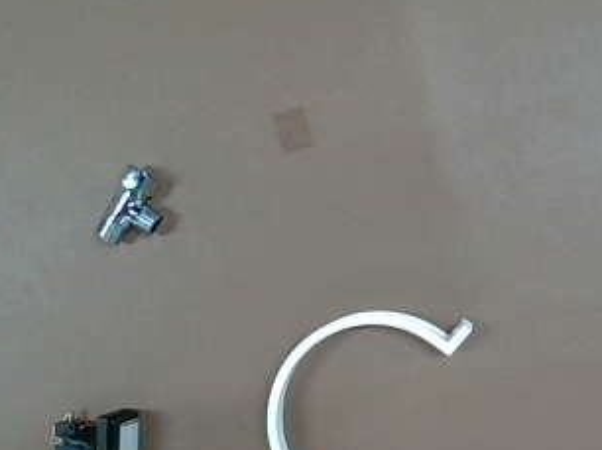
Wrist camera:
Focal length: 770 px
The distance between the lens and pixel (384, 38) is 56.6 cm.
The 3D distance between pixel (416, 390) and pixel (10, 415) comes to 31.2 cm.
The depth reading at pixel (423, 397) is 55.3 cm.
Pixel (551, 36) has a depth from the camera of 54.7 cm.
